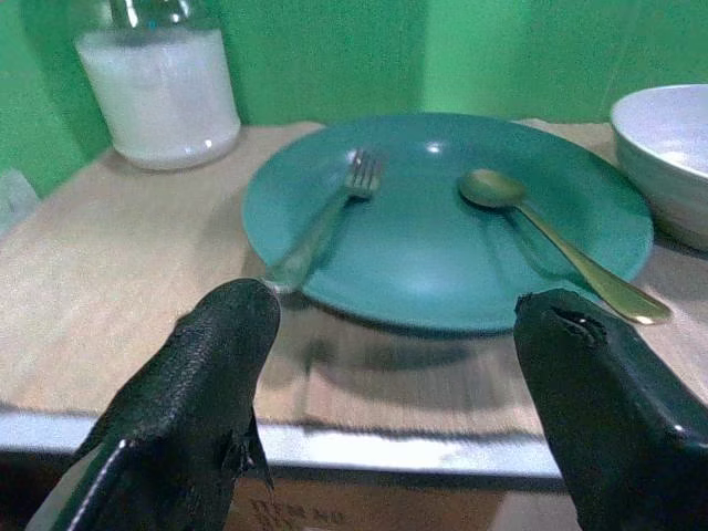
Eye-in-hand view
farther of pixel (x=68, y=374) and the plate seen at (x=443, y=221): plate seen at (x=443, y=221)
